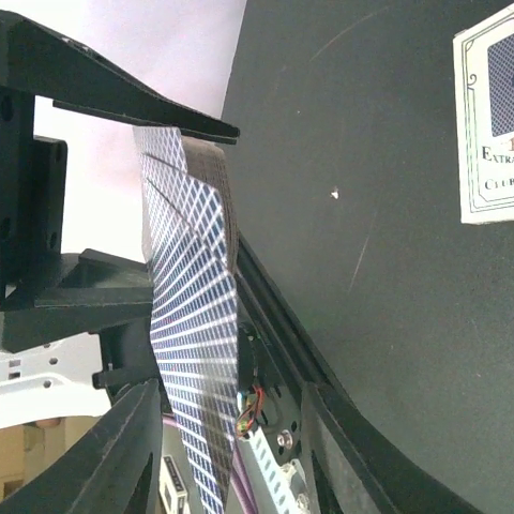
The lateral offset of the small white box at (510, 61) from the gripper fingertips is 0.116 metres right.
The fingertips would come level with the small white box at (510, 61) after a forward move of 0.122 metres.
To point right at the small white box at (510, 61), the image-frame shift for the gripper is up.
